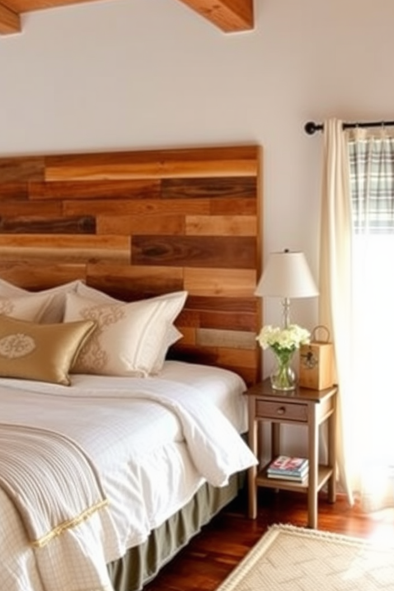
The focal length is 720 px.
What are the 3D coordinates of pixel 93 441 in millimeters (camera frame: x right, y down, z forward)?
(-366, 512, 2572)

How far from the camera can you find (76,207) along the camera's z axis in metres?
4.25

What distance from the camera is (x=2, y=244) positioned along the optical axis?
4504 mm

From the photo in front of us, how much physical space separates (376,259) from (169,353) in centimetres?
123

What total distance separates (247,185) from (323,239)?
0.49m

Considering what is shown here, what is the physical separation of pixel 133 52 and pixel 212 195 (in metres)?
0.98

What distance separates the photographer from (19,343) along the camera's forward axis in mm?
3420

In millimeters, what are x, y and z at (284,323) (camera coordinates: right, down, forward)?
(447, 140, 3730)

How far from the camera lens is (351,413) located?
3.64 meters

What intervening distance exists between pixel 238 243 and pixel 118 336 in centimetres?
82

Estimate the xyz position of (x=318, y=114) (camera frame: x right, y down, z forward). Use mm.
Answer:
(623, -926, 3669)

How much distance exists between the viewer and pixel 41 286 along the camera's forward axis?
173 inches

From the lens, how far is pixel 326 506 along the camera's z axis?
3.70 metres

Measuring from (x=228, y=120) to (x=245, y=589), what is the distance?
2.29 meters

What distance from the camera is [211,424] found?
10.5 feet

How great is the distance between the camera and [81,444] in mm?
2518

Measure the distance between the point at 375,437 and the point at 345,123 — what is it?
5.07 feet

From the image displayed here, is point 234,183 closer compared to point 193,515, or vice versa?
point 193,515

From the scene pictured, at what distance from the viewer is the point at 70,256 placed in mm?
4286

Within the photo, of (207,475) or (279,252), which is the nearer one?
(207,475)
